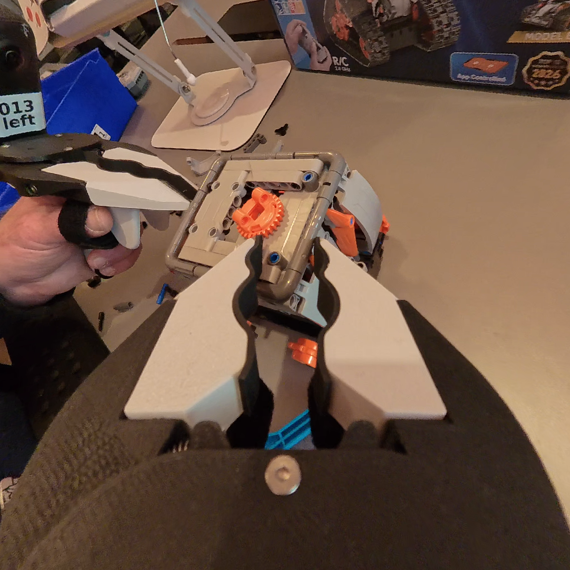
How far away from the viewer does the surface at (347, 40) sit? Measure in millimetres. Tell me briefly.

Roughly 306 mm from the viewpoint.

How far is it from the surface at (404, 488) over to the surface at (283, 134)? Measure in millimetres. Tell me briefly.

About 376 mm apart.

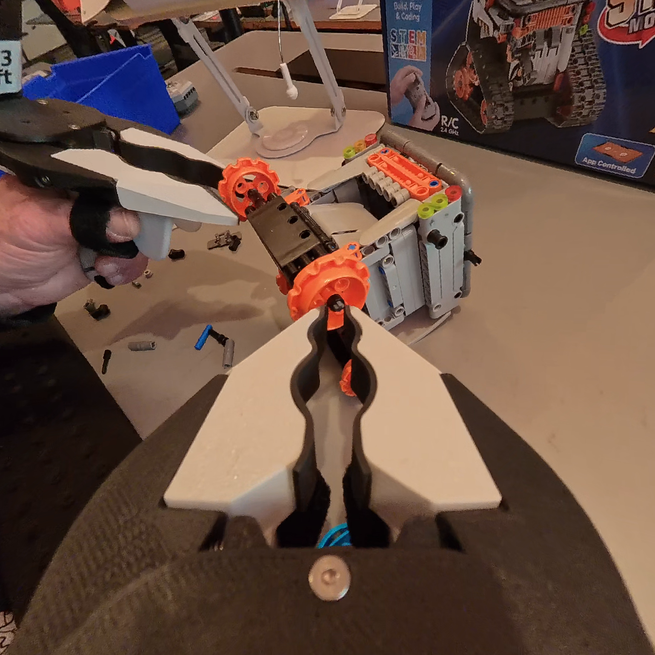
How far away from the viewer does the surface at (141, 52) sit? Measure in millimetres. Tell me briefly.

Roughly 531 mm from the viewpoint.

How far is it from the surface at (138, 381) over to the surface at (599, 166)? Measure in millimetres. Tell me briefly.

About 431 mm apart.

